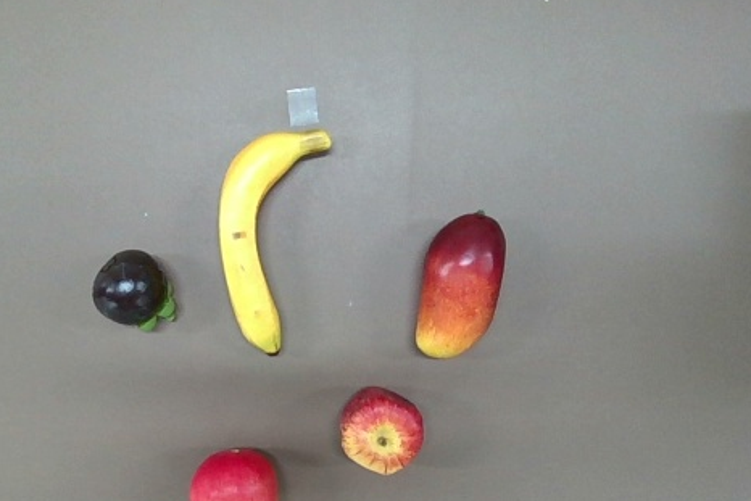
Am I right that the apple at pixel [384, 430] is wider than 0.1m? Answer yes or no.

No

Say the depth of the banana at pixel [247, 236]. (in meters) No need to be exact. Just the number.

0.50

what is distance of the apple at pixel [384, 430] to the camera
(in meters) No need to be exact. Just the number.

0.50

